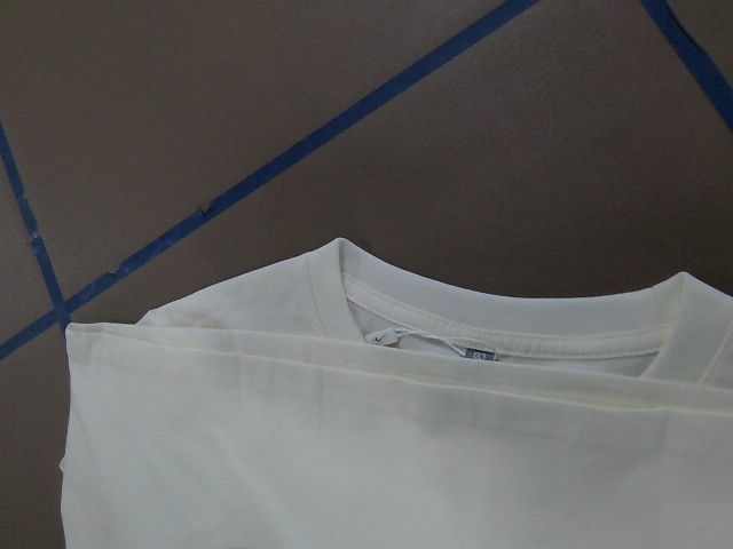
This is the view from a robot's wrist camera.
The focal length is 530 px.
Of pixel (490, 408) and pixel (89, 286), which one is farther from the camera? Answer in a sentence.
Pixel (89, 286) lies farther out.
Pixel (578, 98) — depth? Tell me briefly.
10 inches.
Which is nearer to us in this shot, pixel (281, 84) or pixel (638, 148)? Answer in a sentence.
I'd say pixel (638, 148).
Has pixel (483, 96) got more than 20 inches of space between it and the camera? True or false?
False.
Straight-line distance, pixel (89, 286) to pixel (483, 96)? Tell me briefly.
Roughly 11 inches in a straight line.
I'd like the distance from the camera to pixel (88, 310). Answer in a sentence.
It's about 14 inches away.
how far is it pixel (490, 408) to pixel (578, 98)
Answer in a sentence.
They're about 6 inches apart.
